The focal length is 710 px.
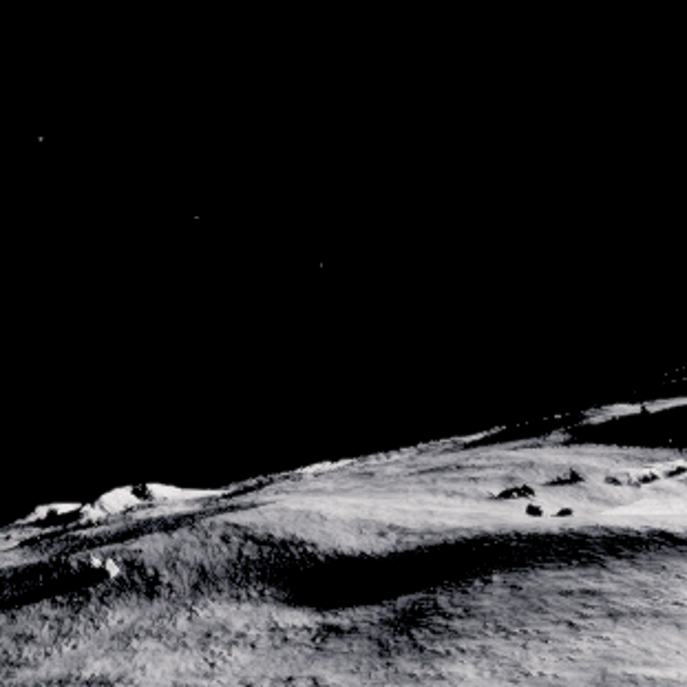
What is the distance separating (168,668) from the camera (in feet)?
202

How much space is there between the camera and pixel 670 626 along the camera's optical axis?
5099 cm

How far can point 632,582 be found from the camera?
207 ft

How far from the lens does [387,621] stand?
2610 inches

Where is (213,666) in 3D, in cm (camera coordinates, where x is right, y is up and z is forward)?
(-1211, -2994, 6106)

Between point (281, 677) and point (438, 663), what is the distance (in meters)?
13.7

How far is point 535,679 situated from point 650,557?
33006 mm

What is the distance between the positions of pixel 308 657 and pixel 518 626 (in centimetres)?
1786

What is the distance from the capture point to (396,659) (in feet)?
172

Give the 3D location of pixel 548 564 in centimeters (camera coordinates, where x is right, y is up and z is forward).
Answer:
(1986, -2263, 7233)

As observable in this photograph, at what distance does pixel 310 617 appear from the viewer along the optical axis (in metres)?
75.8

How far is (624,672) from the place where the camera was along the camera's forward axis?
4120 cm

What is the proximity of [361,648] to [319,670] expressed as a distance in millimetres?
5492

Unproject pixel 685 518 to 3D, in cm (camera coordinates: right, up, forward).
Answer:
(3712, -2023, 8351)

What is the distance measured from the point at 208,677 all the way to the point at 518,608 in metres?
27.0

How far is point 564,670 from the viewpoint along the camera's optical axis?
141ft

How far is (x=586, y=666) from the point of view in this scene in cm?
4349

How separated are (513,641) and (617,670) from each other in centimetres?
1048
